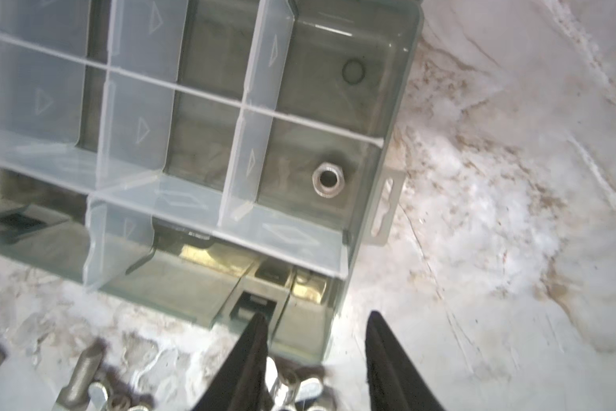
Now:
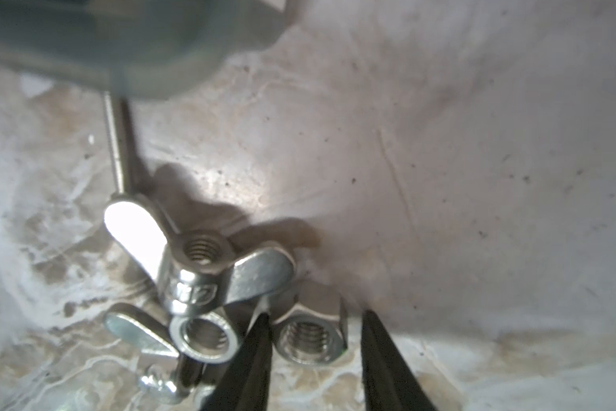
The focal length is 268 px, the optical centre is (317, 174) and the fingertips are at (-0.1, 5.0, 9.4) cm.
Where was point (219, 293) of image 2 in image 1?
[293, 397]
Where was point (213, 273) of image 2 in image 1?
[294, 388]
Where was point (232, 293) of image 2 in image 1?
[298, 397]
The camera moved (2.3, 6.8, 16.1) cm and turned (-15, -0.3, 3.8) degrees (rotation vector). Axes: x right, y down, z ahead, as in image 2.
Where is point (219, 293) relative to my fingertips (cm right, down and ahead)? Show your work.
In image 1: (293, 397)
Lens distortion: small
With the camera's turn undone = (293, 397) rotated by (15, 0.3, -3.8) degrees = (308, 298)
Disparity in x = 308 − 219 = 89 px
Pixels from centre = 308 − 317 = -9 px
Depth = (focal length × move right − pixels from centre × move ahead) / disparity = (268 × 2.3 − (-9) × 16.1) / 89 = (616.4 − (-144.9)) / 89 = 761.3 / 89 = 8.6 cm
Right of the camera ≈ -3.1 cm
Down from the camera ≈ 3.6 cm
From the fingertips = (right, down, depth) − fingertips = (-3.1, 3.6, 8.6) − (-0.1, 5.0, 9.4) = (-3.0, -1.4, -0.8) cm
Would closing now pinch that exact spot? maybe
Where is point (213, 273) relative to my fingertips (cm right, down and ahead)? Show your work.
In image 1: (294, 388)
Lens distortion: small
With the camera's turn undone = (294, 388) rotated by (15, 0.3, -3.8) degrees = (309, 292)
Disparity in x = 309 − 213 = 96 px
Pixels from centre = 309 − 317 = -8 px
Depth = (focal length × move right − pixels from centre × move ahead) / disparity = (268 × 2.3 − (-8) × 16.1) / 96 = (616.4 − (-128.8)) / 96 = 745.2 / 96 = 7.8 cm
Right of the camera ≈ -3.0 cm
Down from the camera ≈ 2.7 cm
From the fingertips = (right, down, depth) − fingertips = (-3.0, 2.7, 7.8) − (-0.1, 5.0, 9.4) = (-2.9, -2.3, -1.6) cm
Would closing now pinch that exact spot? no
